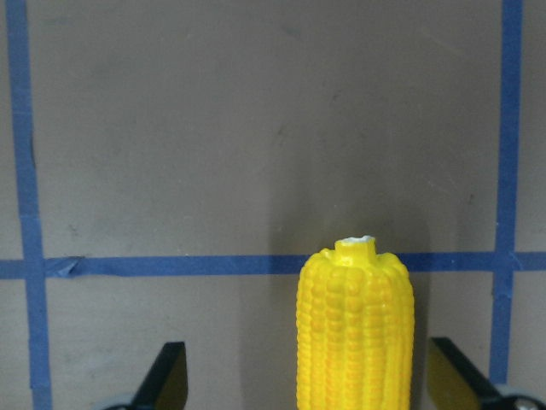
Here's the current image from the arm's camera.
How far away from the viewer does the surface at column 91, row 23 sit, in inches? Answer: About 7in.
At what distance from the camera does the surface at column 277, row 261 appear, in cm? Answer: 20cm from the camera.
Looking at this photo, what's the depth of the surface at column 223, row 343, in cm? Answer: Depth: 20cm.
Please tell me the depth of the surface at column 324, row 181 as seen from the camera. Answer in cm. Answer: The surface at column 324, row 181 sits about 20cm away.
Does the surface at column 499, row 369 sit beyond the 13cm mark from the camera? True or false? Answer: True
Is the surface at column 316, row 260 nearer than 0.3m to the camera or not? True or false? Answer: True
